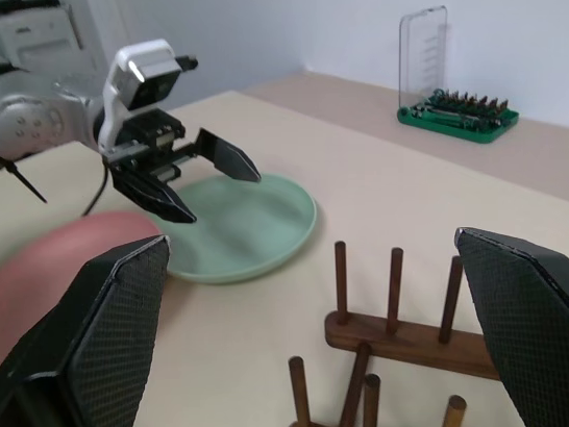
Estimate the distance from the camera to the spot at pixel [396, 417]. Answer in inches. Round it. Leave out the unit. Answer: 11
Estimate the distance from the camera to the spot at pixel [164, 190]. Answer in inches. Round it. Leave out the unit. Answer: 12
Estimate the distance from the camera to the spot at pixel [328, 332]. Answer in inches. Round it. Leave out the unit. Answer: 12
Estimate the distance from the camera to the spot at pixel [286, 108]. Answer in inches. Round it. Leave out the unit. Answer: 30
